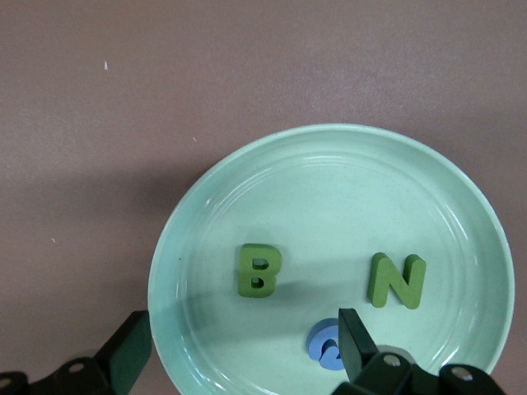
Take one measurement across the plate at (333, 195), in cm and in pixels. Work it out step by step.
Physical span: about 18.7 cm
Edges: (149, 283), (504, 234)
Apparent span = sqrt((504 - 149)^2 + (283 - 234)^2) = 358 px
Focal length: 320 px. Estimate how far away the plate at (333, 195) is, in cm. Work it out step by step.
Distance = focal length * physical span / apparent span = 320 * 18.7 / 358 = 16.7 cm
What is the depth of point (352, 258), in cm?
19.1
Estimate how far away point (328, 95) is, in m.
0.18
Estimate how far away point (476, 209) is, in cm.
16.5
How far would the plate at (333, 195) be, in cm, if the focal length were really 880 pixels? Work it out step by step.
Distance = focal length * physical span / apparent span = 880 * 18.7 / 358 = 46.0 cm
